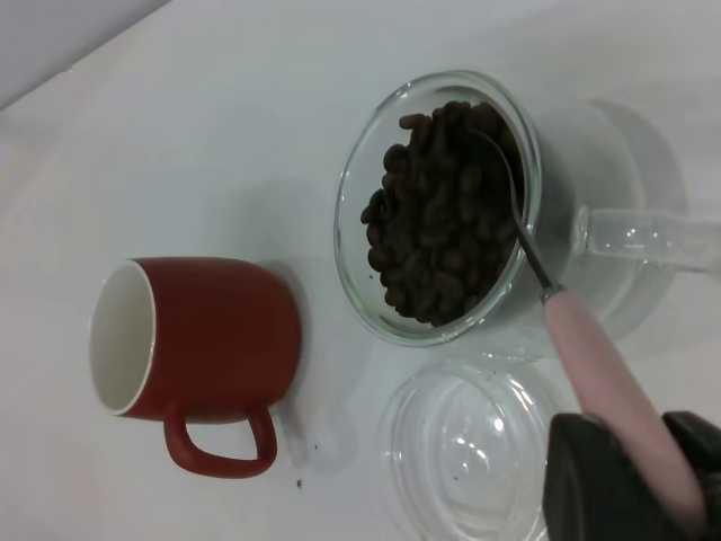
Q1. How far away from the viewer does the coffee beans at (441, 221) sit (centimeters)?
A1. about 23.3 centimeters

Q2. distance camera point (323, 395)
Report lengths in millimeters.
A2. about 369 millimeters

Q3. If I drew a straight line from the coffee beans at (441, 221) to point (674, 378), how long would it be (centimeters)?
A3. about 9.7 centimeters

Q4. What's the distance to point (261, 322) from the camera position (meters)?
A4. about 0.365 meters

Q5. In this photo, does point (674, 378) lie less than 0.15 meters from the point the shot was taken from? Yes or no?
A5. no

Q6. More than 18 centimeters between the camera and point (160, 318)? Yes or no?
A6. yes

